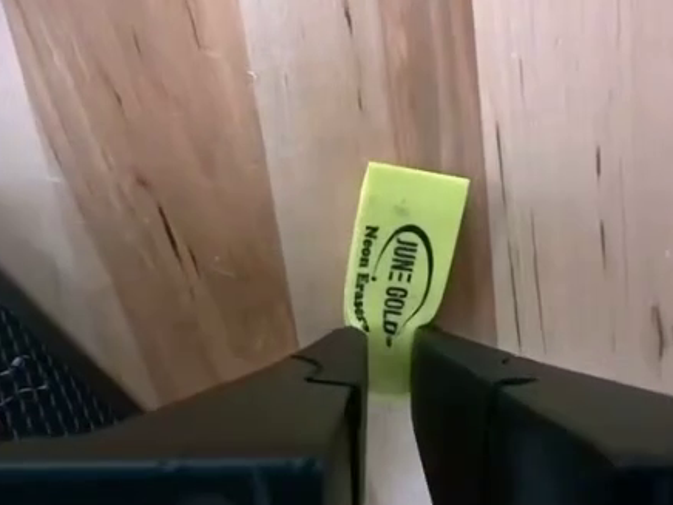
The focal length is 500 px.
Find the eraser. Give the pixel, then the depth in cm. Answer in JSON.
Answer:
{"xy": [400, 275], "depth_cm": 9.7}

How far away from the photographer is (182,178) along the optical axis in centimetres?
9.6

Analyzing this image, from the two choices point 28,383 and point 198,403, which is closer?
point 198,403

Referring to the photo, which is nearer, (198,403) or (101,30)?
(198,403)

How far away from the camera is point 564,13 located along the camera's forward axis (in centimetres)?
9.0

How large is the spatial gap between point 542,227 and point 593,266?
0.014m

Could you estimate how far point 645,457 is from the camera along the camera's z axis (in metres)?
0.038

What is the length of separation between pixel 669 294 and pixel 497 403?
0.225 ft

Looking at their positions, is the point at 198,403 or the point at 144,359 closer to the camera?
the point at 198,403

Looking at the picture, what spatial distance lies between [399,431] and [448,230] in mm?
47

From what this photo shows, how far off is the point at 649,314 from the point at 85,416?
0.120m

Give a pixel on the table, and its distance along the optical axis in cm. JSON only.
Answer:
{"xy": [653, 186], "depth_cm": 9.8}

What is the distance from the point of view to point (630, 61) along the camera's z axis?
0.092 meters

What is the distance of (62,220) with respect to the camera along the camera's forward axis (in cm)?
9.8

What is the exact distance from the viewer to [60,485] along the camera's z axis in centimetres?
3.5

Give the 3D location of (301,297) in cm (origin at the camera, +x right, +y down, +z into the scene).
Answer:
(-0.7, 0.9, 10.3)

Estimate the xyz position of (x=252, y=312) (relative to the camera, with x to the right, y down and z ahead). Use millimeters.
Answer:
(-17, 12, 104)

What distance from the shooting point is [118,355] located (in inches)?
4.14

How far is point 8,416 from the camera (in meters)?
0.098
